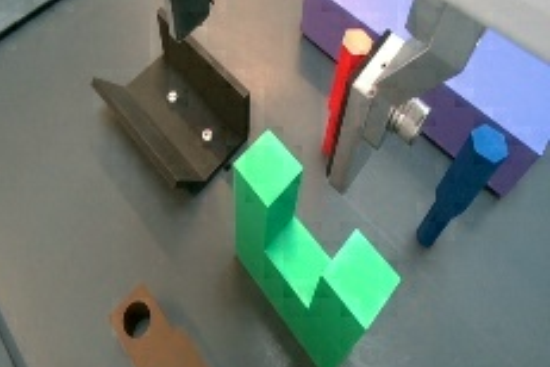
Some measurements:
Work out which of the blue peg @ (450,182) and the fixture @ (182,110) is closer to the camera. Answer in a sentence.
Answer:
From the camera's viewpoint, the closer of the blue peg @ (450,182) and the fixture @ (182,110) is the blue peg.
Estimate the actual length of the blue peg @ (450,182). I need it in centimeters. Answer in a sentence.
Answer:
The true length of the blue peg @ (450,182), not its pixel size, is 9.9 cm.
